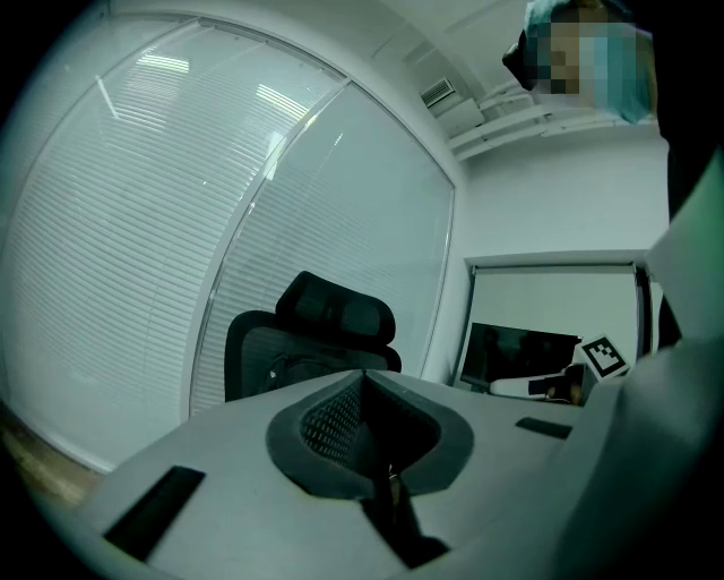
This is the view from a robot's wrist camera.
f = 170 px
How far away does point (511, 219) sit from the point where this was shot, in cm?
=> Maybe 110.8 centimeters.
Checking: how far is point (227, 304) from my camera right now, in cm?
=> 44.7 centimeters or so.
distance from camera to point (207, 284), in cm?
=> The depth is 40.7 centimeters.
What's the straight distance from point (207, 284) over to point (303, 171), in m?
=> The distance is about 0.524 meters.
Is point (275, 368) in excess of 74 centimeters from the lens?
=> nope
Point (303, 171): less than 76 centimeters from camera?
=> yep
